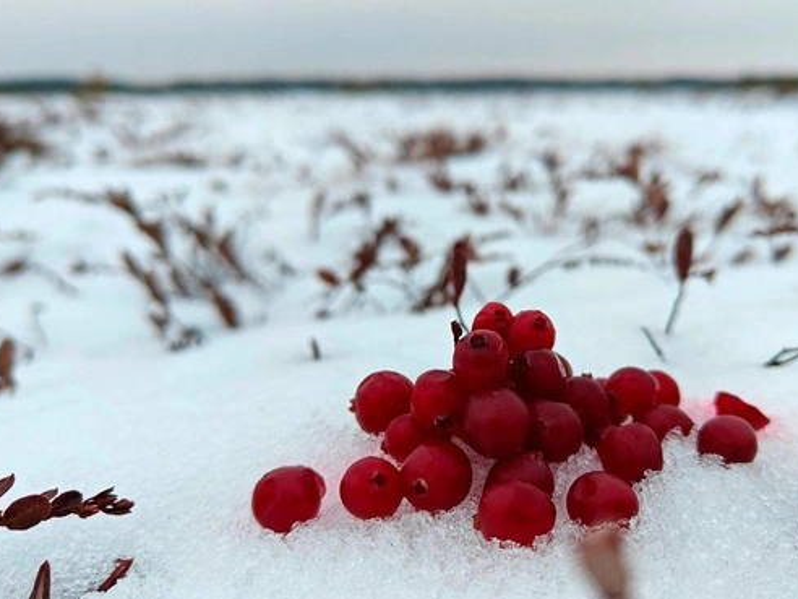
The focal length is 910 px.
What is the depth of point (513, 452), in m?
0.146
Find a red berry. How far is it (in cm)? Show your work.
Pixel: (600, 500)
Edge pixels: (566, 499), (638, 502)
Size in the image = sqrt((638 - 566)^2 + (502 - 499)^2) = 72 px
True size ≈ 1.1 cm
Distance from the camera = focal length * true size / size in the image = 910 * 1.1 / 72 = 13.9 cm
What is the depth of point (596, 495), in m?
0.139
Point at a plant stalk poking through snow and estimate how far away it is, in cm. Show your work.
Pixel: (682, 270)
Edge pixels: (670, 333), (688, 228)
Size in the image = sqrt((688 - 670)^2 + (333 - 228)^2) = 107 px
True size ≈ 2.5 cm
Distance from the camera = focal length * true size / size in the image = 910 * 2.5 / 107 = 21.3 cm
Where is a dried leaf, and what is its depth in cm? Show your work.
Pixel: (458, 270)
Edge pixels: (454, 304), (461, 239)
Size in the image = sqrt((461 - 454)^2 + (304 - 239)^2) = 65 px
True size ≈ 1.3 cm
Distance from the camera = focal length * true size / size in the image = 910 * 1.3 / 65 = 18.2 cm
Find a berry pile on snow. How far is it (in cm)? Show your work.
Pixel: (510, 439)
Edge pixels: (257, 487), (763, 414)
Size in the image = sqrt((763 - 257)^2 + (487 - 414)^2) = 511 px
True size ≈ 8.2 cm
Distance from the camera = focal length * true size / size in the image = 910 * 8.2 / 511 = 14.6 cm
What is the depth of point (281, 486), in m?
0.144
